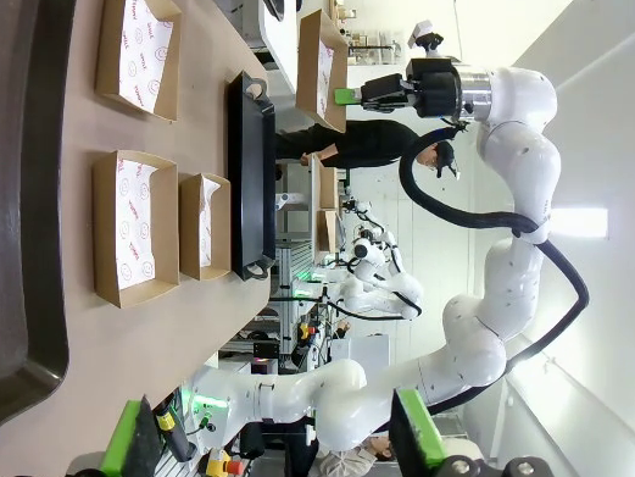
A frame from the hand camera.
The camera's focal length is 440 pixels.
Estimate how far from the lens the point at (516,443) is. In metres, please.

3.561 m.

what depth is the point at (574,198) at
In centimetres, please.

296.6 cm.

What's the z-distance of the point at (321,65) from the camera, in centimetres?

55.9 cm.

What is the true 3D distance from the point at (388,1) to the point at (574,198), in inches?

112.2 in.

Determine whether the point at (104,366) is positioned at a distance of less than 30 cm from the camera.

No.

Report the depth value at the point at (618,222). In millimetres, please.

2372 mm.

